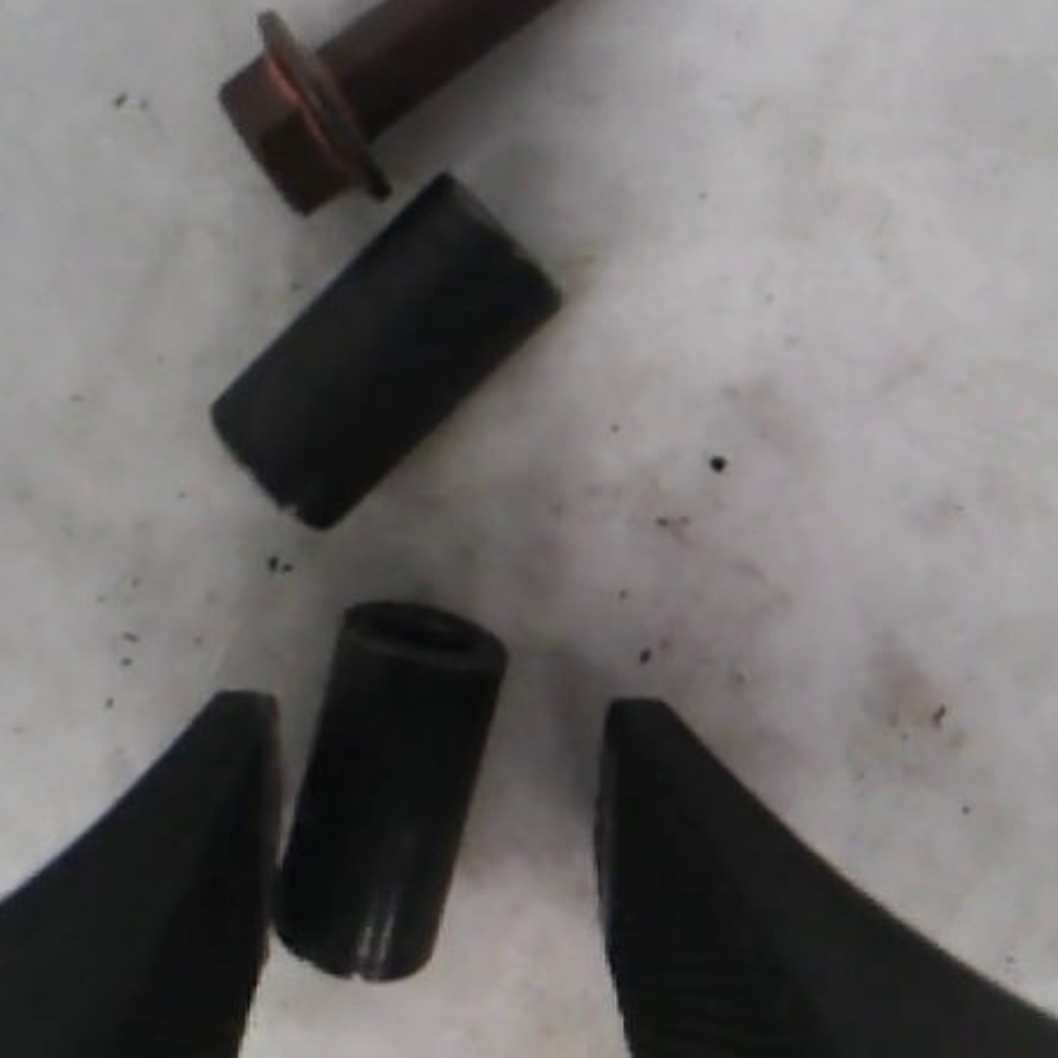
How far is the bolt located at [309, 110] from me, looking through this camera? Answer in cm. 10.7
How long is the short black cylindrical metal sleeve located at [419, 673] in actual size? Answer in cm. 3.8
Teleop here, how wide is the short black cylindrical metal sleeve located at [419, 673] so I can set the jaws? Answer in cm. 1.7
